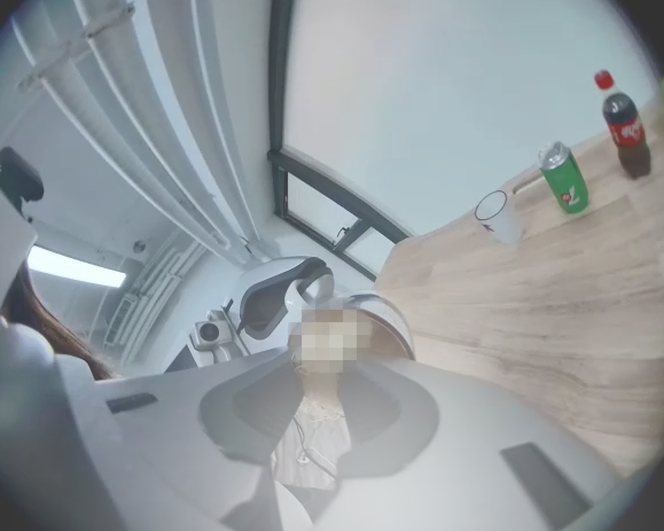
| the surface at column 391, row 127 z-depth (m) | 0.64 |
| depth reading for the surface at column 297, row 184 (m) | 1.33 |
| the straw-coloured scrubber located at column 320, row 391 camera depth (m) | 0.10 |
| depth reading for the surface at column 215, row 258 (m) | 2.48 |
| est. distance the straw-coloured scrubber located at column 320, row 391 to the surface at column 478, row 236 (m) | 0.51 |
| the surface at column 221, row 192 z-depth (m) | 1.14 |
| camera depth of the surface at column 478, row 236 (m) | 0.38 |
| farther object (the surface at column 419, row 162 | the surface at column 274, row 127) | surface at column 274, row 127 |
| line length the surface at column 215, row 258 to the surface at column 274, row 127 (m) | 2.35 |
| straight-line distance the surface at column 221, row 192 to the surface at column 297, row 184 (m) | 0.61 |
